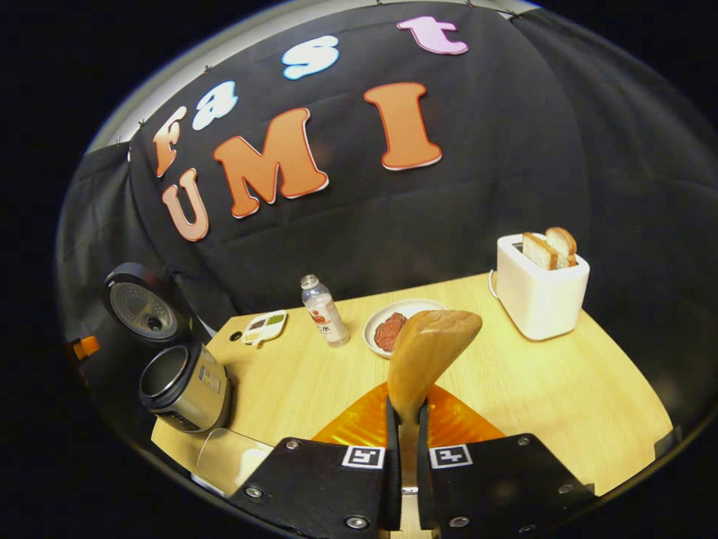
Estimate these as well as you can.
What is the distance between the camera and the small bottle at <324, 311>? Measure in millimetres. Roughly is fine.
502 millimeters.

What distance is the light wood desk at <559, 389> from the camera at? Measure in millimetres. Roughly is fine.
220 millimeters.

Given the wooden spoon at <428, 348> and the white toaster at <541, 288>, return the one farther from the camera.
The white toaster.

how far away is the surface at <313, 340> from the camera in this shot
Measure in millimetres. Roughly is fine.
597 millimeters.

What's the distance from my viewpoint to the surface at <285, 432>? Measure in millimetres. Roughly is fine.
325 millimeters.

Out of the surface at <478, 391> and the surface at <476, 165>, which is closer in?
The surface at <478, 391>.

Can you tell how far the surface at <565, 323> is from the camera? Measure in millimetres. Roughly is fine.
294 millimeters.

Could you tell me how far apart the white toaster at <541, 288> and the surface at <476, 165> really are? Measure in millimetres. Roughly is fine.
421 millimeters.

